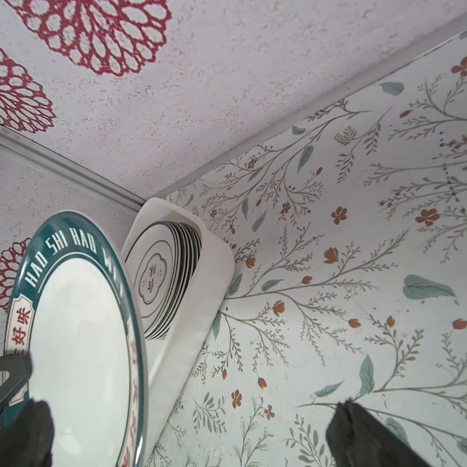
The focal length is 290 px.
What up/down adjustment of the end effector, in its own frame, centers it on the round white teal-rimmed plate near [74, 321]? 1.6 inches down
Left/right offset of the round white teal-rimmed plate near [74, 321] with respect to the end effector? 3.2 inches left
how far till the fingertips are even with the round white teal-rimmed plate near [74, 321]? 3.8 inches
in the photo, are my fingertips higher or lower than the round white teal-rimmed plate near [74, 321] lower
